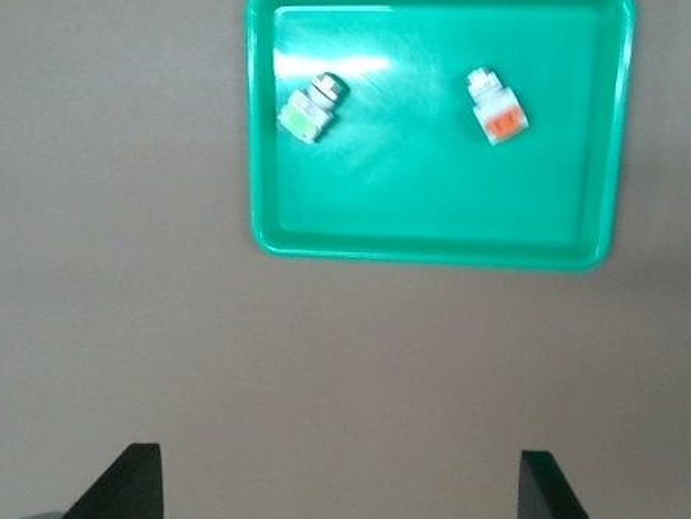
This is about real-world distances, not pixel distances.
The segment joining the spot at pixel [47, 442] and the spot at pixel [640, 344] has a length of 26 inches.
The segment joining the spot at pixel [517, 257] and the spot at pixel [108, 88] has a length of 17 inches.
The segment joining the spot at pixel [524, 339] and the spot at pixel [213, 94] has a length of 15 inches.
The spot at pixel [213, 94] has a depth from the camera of 23 inches.
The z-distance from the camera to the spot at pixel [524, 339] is 24 inches.
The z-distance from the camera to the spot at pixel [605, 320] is 23 inches.
